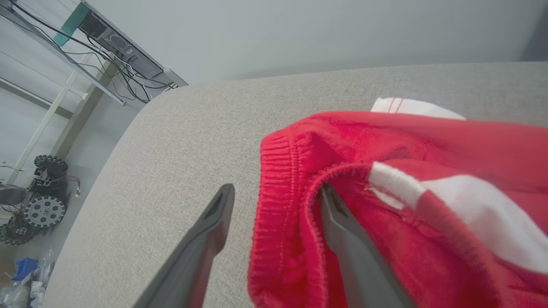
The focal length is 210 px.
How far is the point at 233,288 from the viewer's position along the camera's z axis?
15.6cm

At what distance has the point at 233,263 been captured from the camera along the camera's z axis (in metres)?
0.162
